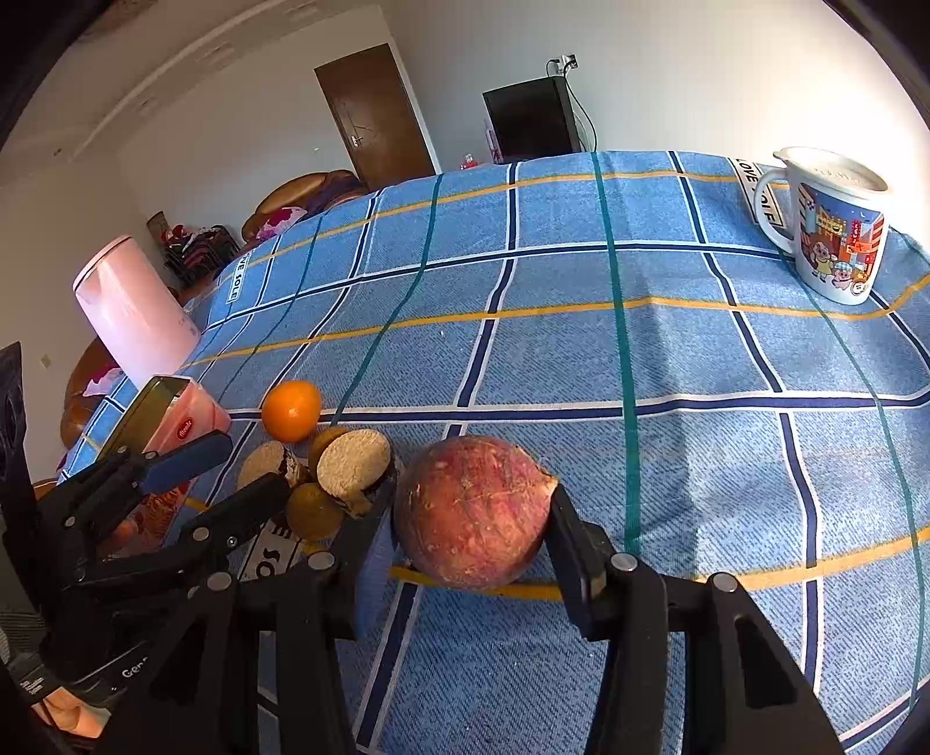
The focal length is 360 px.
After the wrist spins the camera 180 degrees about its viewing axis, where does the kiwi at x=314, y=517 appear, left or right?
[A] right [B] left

A

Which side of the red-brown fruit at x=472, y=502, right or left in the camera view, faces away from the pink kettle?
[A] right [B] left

A

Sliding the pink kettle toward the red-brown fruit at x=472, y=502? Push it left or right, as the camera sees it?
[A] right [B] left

A

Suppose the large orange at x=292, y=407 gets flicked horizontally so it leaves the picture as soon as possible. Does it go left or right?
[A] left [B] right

A

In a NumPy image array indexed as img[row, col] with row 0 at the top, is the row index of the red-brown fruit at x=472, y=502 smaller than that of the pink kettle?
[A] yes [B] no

B

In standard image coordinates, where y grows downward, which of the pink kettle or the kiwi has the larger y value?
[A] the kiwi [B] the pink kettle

A

